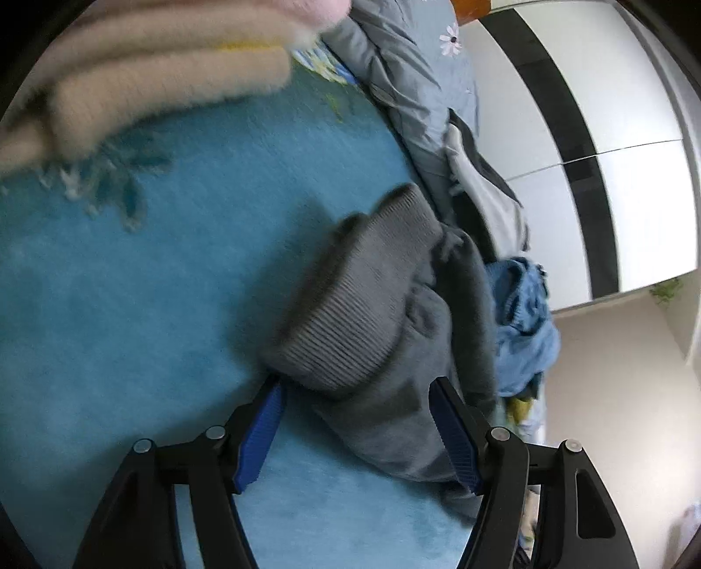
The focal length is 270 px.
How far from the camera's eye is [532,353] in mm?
391

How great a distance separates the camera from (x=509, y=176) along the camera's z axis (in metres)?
1.34

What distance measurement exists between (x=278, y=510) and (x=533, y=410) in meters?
0.77

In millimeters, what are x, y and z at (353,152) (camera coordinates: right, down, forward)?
(-2, -151, 232)

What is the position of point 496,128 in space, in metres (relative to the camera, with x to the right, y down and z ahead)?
(0.852, -1.077, 1.192)

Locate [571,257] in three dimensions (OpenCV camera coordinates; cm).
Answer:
(150.3, -34.0, 140.7)

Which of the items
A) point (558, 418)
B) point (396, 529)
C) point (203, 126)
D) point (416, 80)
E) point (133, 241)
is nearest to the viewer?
point (133, 241)

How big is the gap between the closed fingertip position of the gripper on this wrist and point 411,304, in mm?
46

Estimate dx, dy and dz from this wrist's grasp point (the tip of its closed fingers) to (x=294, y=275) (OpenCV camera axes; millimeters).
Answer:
(-33, -52, 13)

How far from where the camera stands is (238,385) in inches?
4.10

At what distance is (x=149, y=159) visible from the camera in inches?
3.25

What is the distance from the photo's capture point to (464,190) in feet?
1.07

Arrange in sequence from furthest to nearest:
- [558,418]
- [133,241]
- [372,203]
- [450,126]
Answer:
1. [558,418]
2. [450,126]
3. [372,203]
4. [133,241]

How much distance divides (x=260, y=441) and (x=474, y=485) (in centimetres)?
7.3

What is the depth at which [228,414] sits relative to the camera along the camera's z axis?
9.7cm

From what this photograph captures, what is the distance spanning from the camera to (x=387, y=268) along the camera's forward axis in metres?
0.12

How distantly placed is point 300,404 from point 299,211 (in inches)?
4.46

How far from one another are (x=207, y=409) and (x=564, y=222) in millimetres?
1976

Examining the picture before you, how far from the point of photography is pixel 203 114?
0.353 ft

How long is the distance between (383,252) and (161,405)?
0.380ft

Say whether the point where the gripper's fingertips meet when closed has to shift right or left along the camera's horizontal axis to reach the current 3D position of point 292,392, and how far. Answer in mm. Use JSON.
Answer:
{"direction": "left", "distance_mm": 30}

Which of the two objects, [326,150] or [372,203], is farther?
[372,203]

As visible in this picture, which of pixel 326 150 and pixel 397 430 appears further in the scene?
pixel 326 150

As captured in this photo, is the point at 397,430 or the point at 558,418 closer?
the point at 397,430

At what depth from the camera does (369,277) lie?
11.3 cm

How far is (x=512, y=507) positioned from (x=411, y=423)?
0.08 m

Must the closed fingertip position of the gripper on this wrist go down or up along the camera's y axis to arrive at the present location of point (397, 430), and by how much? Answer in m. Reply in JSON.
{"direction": "down", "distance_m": 0.025}
